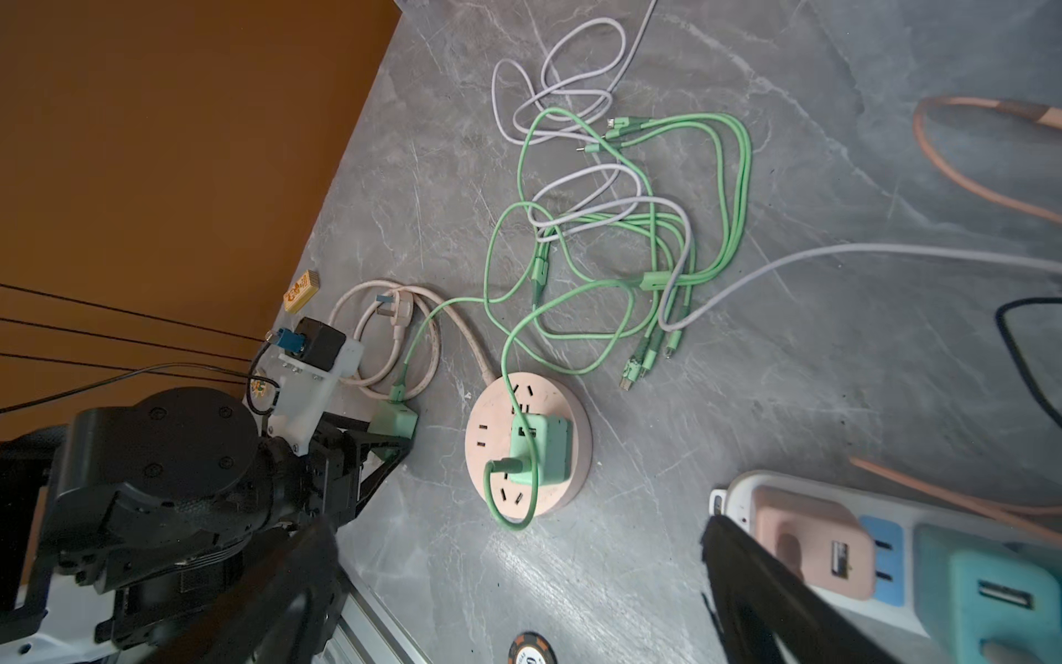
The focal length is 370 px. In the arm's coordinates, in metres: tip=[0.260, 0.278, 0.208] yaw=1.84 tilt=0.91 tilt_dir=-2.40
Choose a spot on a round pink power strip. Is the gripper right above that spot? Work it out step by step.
Round pink power strip: pixel (543, 397)
Going straight down, the gripper lands at: (666, 487)
Gap right in the picture ~ -0.077 m
Gap up in the picture ~ 0.059 m
Picture right, in the arm's axes = (cos(yaw), sin(yaw)) = (cos(1.84), sin(1.84)) = (-0.266, 0.964)
Picture up, in the arm's axes = (-sin(yaw), cos(yaw)) = (-0.964, -0.266)
Move = gap right * picture right + gap up * picture up = -0.077 * (-0.266, 0.964) + 0.059 * (-0.964, -0.266) = (-0.036, -0.090) m
Goal = tip + move = (0.260, 0.278) + (-0.036, -0.090) = (0.224, 0.188) m
Length of the move = sqrt((-0.036)**2 + (-0.090)**2) = 0.097 m
Lined up (within 0.02 m)? 0.097 >= 0.02, so no
